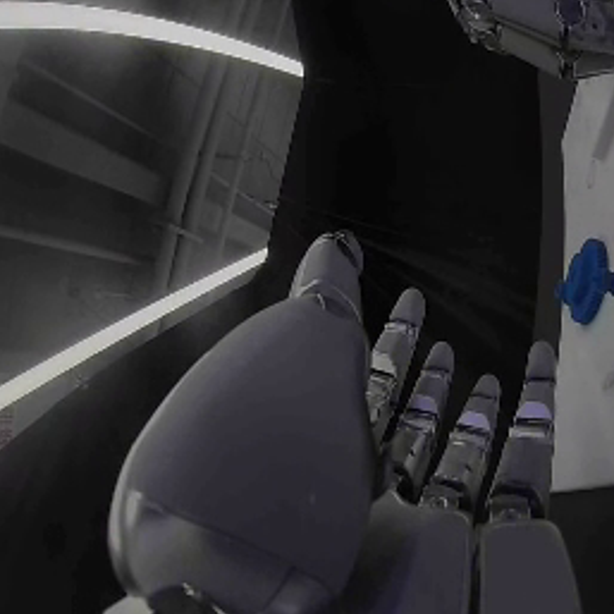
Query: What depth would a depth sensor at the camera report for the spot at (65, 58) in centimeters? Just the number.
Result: 151
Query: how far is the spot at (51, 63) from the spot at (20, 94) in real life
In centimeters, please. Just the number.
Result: 26
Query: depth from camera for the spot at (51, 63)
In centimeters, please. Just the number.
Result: 143
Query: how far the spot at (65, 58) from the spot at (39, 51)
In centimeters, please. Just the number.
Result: 20
